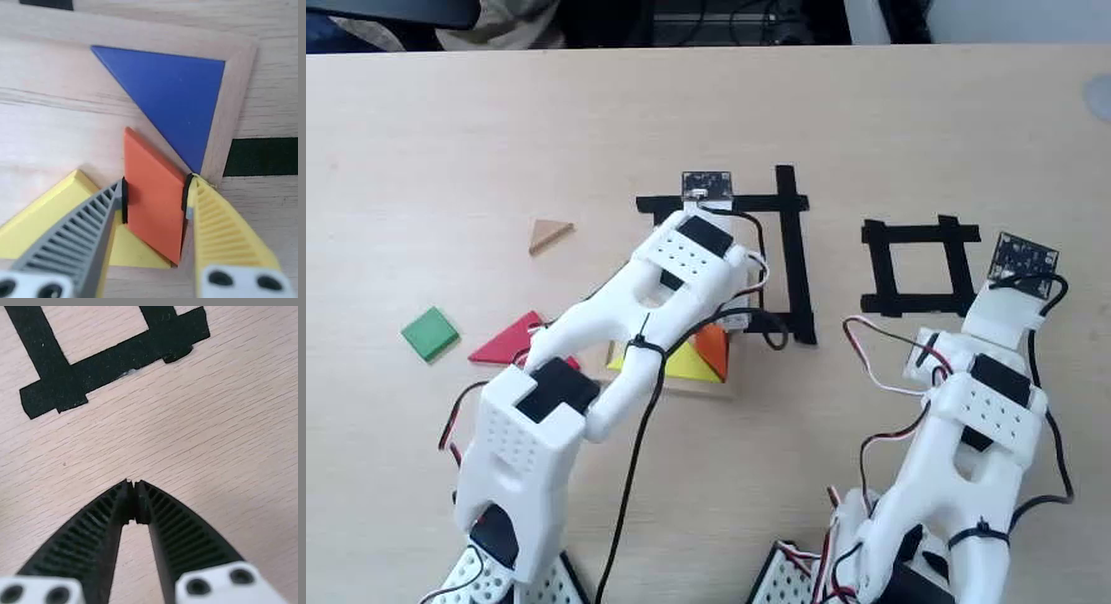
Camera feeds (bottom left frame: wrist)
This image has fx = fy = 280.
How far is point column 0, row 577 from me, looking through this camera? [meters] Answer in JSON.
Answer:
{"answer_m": 0.168}
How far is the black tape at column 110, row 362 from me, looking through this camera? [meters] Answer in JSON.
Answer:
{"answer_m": 0.163}
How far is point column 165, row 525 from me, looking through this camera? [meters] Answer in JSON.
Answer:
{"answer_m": 0.102}
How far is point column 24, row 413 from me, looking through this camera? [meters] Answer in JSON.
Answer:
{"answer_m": 0.164}
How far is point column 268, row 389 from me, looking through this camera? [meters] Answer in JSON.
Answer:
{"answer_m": 0.165}
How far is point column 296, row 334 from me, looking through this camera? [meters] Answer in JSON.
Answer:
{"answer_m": 0.164}
